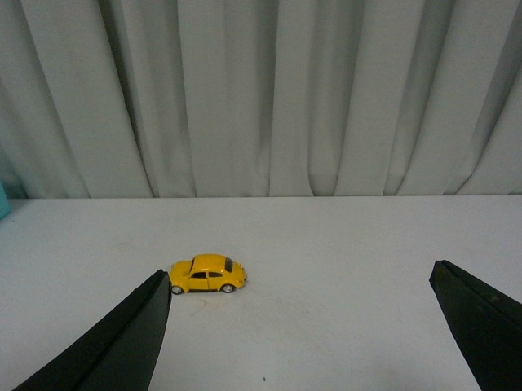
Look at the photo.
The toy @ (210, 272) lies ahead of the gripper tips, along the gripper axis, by 24 centimetres.
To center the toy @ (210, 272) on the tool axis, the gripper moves 7 centimetres left and 22 centimetres down.
